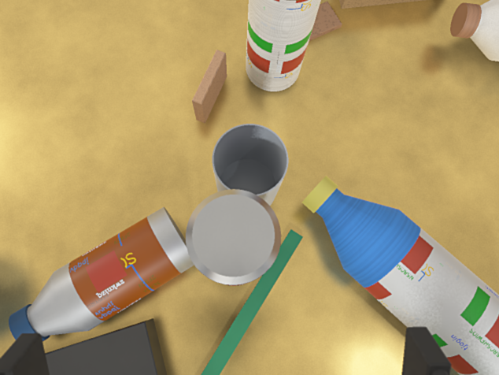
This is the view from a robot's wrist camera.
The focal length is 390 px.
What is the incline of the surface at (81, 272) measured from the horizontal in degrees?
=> 23°
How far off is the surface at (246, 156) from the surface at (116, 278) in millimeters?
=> 150 millimeters
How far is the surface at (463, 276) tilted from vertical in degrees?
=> 60°
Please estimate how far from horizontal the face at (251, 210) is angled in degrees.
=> 0°
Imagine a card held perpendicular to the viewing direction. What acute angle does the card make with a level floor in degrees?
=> 14°
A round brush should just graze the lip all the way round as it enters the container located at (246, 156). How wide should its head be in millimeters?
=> 53 millimeters
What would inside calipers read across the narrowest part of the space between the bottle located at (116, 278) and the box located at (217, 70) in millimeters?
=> 91 millimeters
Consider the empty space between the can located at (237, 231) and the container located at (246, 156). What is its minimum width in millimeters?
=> 8 millimeters
